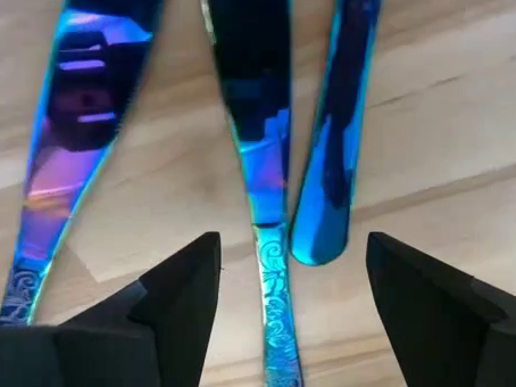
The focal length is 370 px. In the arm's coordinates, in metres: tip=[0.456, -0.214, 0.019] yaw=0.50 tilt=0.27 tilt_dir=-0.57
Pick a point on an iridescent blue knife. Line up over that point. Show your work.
Iridescent blue knife: pixel (321, 222)
Where the gripper would land: (287, 219)
Gap right in the picture ≈ 0.011 m
Gap up in the picture ≈ 0.000 m
Picture right, in the arm's axes = (cos(yaw), sin(yaw)) = (cos(0.50), sin(0.50)) = (0.878, 0.479)
Picture up, in the arm's axes = (-sin(yaw), cos(yaw)) = (-0.479, 0.878)
Move = gap right × picture right + gap up × picture up = 0.011 × (0.878, 0.479) + 0.000 × (-0.479, 0.878) = (0.010, 0.005) m
New position = tip + move = (0.456, -0.214) + (0.010, 0.005) = (0.466, -0.209) m
Distance to move = √(0.010² + 0.005²) = 0.011 m
Lined up to begin with (within 0.02 m)? 0.011 < 0.02, so yes
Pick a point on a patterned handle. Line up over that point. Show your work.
Patterned handle: pixel (283, 369)
Where the gripper would land: (287, 219)
Gap right in the picture ≈ 0.000 m
Gap up in the picture ≈ -0.083 m
Picture right, in the arm's axes = (cos(yaw), sin(yaw)) = (cos(0.50), sin(0.50)) = (0.878, 0.479)
Picture up, in the arm's axes = (-sin(yaw), cos(yaw)) = (-0.479, 0.878)
Move = gap right × picture right + gap up × picture up = 0.000 × (0.878, 0.479) + (-0.083) × (-0.479, 0.878) = (0.040, -0.073) m
New position = tip + move = (0.456, -0.214) + (0.040, -0.073) = (0.496, -0.287) m
Distance to move = √(0.040² + (-0.073)²) = 0.083 m
Lined up to begin with (within 0.02 m)? 0.083 ≥ 0.02, so no
